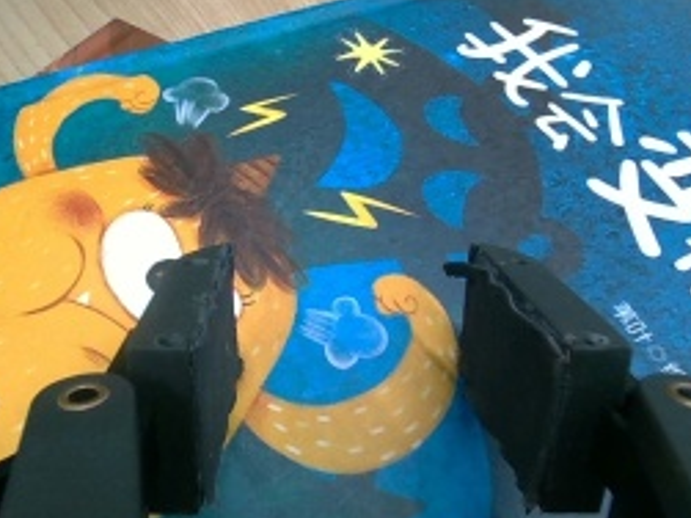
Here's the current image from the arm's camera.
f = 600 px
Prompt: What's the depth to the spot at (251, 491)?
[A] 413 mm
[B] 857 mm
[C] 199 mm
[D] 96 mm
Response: D

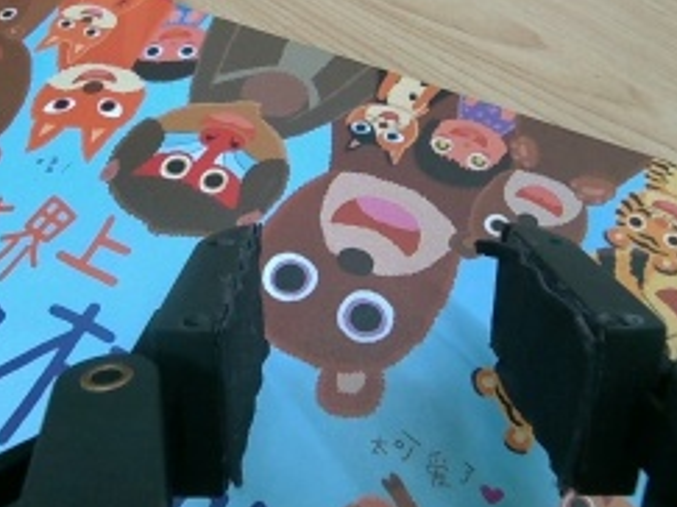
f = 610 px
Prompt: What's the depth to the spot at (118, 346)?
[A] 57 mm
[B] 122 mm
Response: B

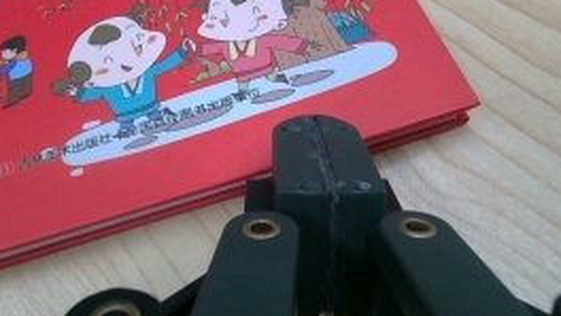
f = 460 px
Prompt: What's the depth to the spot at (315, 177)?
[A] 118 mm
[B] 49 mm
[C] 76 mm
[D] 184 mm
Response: C

